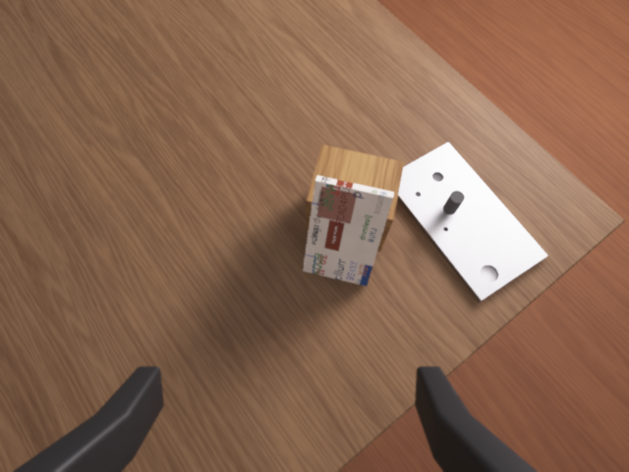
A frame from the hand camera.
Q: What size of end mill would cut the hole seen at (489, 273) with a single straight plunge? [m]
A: 0.02 metres
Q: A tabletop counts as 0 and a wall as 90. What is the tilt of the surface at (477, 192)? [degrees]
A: 0 degrees
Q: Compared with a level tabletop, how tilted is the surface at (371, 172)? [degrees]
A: 0 degrees
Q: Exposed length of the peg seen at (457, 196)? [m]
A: 0.03 metres
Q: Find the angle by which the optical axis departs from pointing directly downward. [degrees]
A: 23 degrees
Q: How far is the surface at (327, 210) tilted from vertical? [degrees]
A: 24 degrees
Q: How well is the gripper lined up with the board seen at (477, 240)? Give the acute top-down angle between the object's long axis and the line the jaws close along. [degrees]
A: 58 degrees
